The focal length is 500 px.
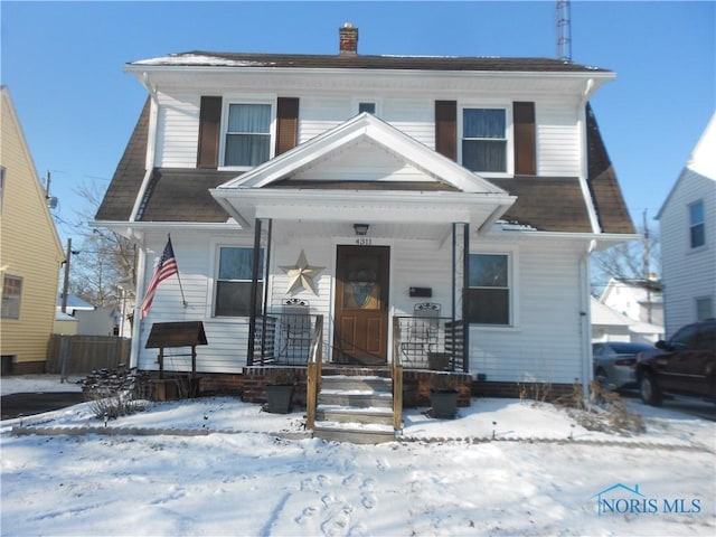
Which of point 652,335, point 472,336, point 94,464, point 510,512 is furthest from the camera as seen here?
point 652,335

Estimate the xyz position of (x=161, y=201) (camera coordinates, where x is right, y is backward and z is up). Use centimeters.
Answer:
(-373, -946, 127)

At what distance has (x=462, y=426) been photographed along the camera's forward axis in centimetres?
663

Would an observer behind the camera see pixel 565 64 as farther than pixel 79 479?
Yes

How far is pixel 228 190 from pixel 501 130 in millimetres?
5746

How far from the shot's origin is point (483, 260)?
9.56 meters

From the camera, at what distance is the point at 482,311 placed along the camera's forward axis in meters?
9.42

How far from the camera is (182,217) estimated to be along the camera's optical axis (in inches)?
363

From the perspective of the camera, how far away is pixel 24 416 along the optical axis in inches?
299

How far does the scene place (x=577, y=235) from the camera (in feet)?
29.2

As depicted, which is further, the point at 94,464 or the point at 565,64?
the point at 565,64

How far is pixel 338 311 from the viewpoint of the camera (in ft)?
30.6

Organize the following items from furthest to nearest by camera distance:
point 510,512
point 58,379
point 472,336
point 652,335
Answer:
point 652,335, point 58,379, point 472,336, point 510,512

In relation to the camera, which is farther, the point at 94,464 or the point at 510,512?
the point at 94,464

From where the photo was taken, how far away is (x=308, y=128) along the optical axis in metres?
10.1

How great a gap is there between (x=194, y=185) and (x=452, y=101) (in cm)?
545

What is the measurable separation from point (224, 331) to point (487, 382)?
16.4 ft

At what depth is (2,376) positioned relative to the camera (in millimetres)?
14758

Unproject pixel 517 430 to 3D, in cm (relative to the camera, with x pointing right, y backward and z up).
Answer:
(211, -657, -214)

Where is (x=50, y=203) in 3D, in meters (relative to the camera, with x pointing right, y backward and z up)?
(-13.91, -22.53, 2.96)

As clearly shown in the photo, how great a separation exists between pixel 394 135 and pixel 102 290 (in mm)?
34276

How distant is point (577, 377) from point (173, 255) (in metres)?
7.80

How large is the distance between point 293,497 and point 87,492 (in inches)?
71.3
